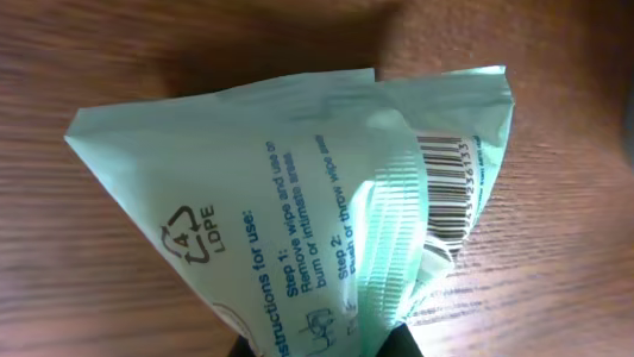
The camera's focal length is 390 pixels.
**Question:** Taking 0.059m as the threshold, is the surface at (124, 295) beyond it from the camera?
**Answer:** yes

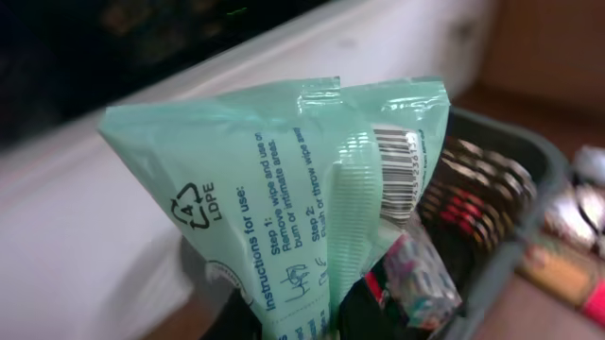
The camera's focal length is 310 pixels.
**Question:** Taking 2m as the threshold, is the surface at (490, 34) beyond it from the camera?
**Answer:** no

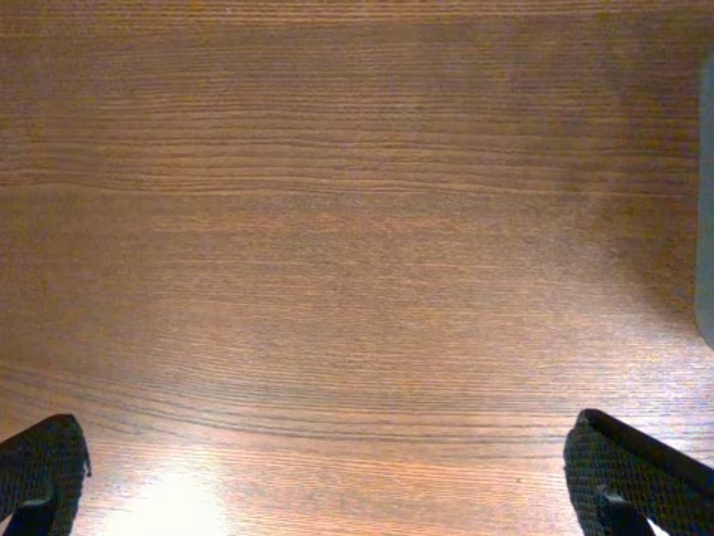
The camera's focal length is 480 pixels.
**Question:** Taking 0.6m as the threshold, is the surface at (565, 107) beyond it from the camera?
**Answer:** no

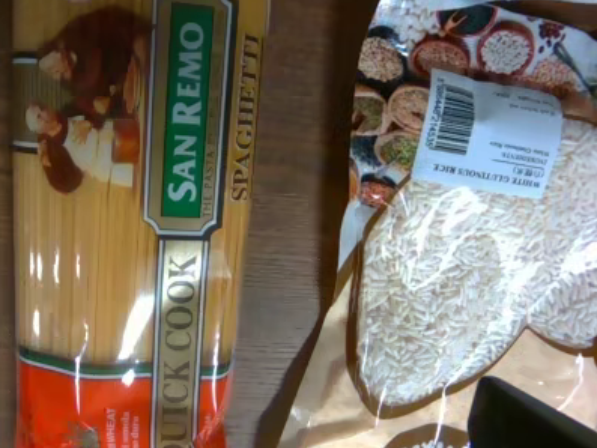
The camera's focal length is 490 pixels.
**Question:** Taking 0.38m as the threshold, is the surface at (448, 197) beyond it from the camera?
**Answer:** no

